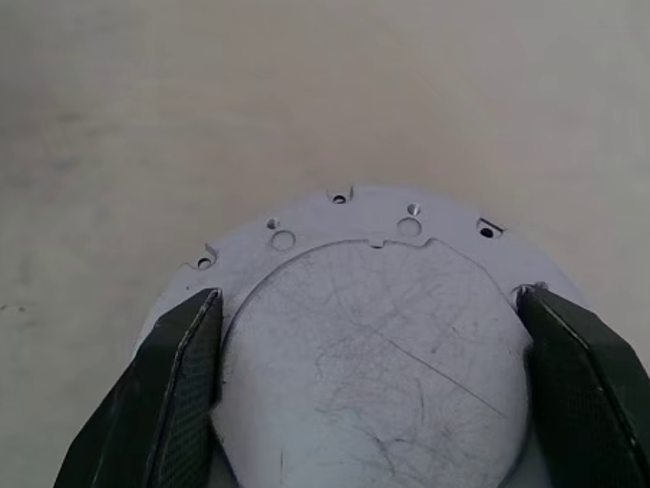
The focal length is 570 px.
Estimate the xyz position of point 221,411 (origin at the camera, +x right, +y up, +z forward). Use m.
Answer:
(-0.017, -0.027, 0.092)

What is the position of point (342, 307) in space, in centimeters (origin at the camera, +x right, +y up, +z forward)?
(0.3, -1.1, 10.0)

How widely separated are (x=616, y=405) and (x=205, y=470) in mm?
59

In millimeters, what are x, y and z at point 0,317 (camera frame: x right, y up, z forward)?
(-80, -18, 137)

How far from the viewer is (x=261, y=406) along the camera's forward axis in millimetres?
92

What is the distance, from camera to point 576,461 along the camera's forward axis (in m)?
0.081

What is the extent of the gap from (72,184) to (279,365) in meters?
0.100

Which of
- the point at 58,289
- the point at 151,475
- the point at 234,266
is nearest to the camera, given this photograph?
the point at 151,475

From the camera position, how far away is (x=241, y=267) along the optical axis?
108 millimetres

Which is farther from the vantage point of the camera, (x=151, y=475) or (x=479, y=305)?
(x=479, y=305)

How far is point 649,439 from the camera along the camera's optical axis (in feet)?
0.227

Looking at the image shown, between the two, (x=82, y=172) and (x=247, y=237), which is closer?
(x=247, y=237)

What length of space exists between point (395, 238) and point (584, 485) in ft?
0.164

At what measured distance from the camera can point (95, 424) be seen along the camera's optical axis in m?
0.071

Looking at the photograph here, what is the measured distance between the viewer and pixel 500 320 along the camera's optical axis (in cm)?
9.9

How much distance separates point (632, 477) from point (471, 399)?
0.027 meters

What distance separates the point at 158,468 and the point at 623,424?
5.7cm

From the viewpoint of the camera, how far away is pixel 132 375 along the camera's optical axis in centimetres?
7.7

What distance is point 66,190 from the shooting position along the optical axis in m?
0.159

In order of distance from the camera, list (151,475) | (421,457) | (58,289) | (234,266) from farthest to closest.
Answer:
(58,289) > (234,266) > (421,457) > (151,475)

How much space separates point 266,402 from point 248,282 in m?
0.023

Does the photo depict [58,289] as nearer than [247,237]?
No

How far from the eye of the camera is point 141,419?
71 millimetres
